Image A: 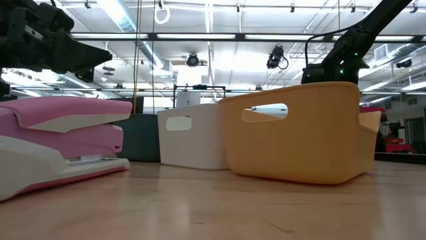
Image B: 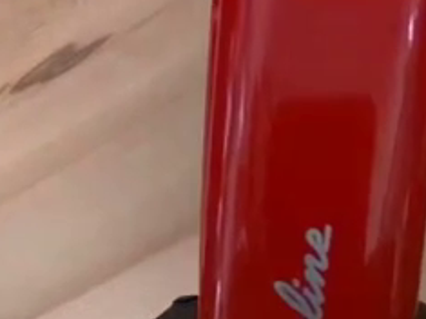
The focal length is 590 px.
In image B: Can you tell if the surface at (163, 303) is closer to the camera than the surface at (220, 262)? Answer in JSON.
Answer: {"estimate": false}
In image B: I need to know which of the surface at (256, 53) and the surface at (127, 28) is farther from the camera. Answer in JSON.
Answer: {"estimate": "surface at (127, 28)"}
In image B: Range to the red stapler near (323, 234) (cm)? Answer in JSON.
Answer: {"estimate_cm": 7.8}
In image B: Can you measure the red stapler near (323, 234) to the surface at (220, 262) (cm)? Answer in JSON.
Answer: {"estimate_cm": 1.5}
